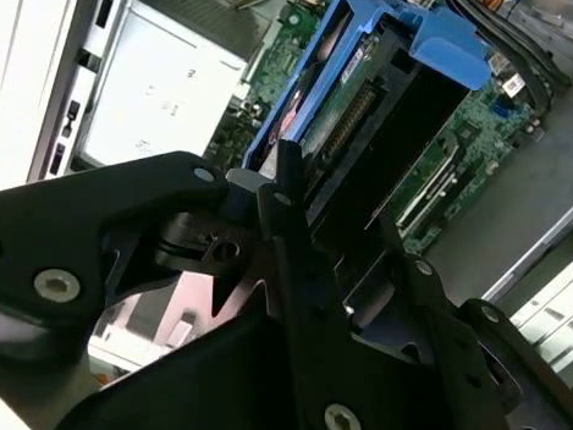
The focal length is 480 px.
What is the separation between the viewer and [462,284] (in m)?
0.427

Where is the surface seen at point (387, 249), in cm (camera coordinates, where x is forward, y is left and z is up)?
(13.1, -2.7, -0.9)

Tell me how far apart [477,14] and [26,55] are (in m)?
0.301

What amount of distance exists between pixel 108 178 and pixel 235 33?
0.883 ft

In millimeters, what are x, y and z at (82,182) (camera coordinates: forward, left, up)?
(91, 39, 6)

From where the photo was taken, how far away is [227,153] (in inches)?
19.00

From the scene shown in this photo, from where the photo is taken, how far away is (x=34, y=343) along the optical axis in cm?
6.6

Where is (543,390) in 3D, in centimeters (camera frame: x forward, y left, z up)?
(10.1, -5.4, -3.7)

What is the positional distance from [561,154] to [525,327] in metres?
0.279

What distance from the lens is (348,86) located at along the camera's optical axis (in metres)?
0.141

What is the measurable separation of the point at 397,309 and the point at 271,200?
0.040 m

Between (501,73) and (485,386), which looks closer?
(485,386)

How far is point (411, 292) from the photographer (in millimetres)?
113

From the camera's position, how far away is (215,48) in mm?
295

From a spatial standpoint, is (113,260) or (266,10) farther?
(266,10)

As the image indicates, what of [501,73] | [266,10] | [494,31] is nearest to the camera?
[494,31]

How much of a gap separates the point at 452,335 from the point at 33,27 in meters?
0.291

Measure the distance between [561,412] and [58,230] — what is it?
0.102m

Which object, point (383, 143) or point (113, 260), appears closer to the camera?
point (113, 260)

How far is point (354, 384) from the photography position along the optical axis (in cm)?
7.3

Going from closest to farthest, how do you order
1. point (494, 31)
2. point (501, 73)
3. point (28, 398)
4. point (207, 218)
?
point (28, 398)
point (207, 218)
point (494, 31)
point (501, 73)

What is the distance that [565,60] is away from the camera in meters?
0.425

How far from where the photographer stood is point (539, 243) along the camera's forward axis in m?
0.336
